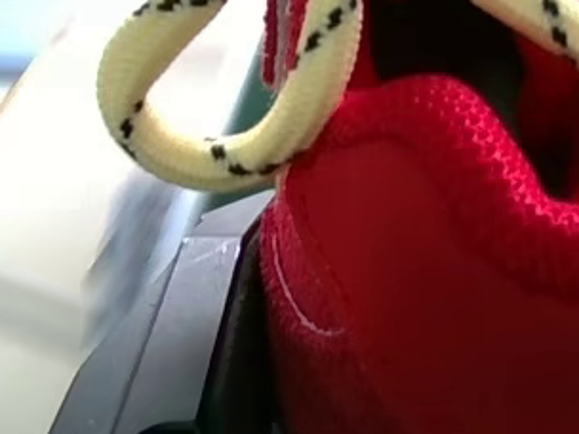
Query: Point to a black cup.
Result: not in this picture
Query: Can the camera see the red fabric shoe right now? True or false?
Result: true
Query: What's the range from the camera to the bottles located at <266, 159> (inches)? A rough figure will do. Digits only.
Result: no bottles visible
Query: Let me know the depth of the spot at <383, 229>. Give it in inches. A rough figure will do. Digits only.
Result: 2
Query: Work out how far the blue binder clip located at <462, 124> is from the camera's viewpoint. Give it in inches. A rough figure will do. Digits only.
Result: not in the image
